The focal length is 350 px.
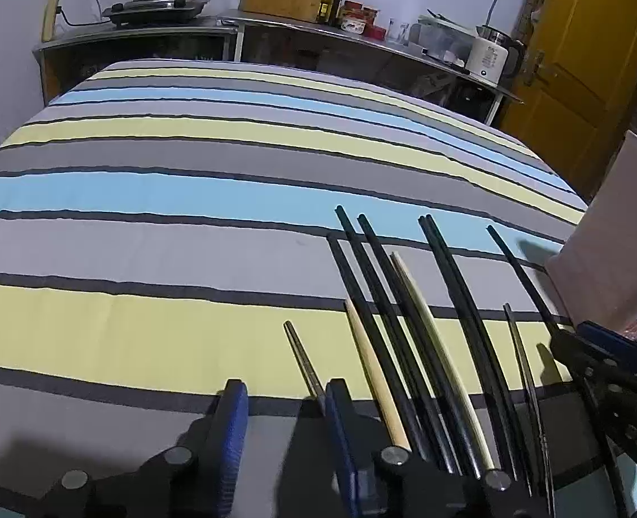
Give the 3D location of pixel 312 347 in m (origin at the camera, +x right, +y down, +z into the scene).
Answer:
(-0.003, 0.038, 0.145)

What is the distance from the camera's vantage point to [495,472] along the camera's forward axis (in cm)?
6.5

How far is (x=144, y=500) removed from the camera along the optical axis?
0.053m

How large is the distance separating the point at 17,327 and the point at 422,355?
192 millimetres

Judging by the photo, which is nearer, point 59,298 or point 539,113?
point 59,298

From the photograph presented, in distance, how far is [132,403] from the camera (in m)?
0.107

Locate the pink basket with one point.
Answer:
[631,256]

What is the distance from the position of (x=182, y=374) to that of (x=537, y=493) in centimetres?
17.2

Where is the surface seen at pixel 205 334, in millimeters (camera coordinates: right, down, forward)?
(-47, 31, 136)

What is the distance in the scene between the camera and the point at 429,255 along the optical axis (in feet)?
0.692

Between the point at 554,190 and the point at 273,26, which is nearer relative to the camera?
the point at 554,190

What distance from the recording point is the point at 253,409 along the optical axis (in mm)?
119

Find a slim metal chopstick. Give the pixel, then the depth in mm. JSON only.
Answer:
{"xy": [305, 358], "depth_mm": 140}

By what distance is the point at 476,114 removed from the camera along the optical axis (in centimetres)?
136.3

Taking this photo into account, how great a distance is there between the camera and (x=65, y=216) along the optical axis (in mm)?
164

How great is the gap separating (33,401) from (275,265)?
5.13 inches

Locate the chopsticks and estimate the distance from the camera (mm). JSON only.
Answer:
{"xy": [428, 358], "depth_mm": 154}

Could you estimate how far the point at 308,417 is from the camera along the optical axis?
0.122 meters

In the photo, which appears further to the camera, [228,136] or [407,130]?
[407,130]

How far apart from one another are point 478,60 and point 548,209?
1.075m
